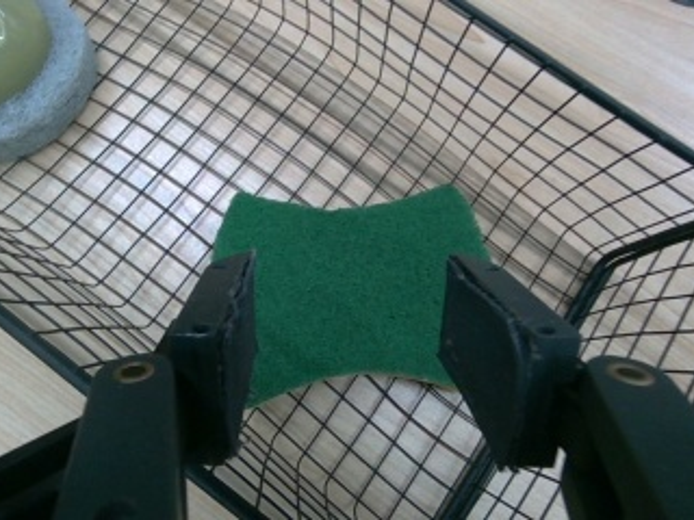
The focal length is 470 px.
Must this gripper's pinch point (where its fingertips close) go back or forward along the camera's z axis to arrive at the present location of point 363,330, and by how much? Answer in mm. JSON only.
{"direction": "forward", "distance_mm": 49}

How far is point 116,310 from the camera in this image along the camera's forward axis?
18.0cm

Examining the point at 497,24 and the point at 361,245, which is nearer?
the point at 497,24

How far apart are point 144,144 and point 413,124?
0.119 meters

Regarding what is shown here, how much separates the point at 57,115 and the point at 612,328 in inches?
9.60

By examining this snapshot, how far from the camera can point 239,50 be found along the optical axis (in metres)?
0.215

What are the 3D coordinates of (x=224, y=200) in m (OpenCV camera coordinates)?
(-0.052, -0.025, 0.196)

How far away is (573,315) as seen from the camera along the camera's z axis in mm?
198

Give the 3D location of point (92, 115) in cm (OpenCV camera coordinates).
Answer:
(-11.3, -6.4, 20.0)

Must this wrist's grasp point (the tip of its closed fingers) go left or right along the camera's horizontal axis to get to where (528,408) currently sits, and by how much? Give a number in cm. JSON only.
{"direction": "right", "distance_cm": 2.7}

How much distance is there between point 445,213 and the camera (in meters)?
0.176

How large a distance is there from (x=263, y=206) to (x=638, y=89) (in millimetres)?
189

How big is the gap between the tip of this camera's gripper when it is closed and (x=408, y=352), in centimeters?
5.9

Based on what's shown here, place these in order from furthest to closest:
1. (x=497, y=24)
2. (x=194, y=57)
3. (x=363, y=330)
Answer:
(x=194, y=57) → (x=363, y=330) → (x=497, y=24)

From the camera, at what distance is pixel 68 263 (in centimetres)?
18.3

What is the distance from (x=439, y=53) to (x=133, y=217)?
0.521 feet

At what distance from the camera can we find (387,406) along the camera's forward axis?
0.601ft

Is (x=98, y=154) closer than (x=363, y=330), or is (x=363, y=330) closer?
(x=363, y=330)

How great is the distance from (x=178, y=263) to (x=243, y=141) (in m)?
0.060

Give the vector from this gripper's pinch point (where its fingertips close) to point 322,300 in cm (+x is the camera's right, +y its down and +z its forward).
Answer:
(-0.9, 0.7, 5.0)

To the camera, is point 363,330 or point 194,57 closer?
point 363,330

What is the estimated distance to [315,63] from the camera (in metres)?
0.217

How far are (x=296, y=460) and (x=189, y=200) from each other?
113 millimetres

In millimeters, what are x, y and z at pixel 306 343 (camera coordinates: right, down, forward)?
(-14, 28, 159)

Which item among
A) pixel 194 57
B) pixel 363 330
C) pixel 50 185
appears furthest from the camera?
pixel 194 57

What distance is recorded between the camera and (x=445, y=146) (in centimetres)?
21.3

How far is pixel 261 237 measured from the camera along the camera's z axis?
166mm
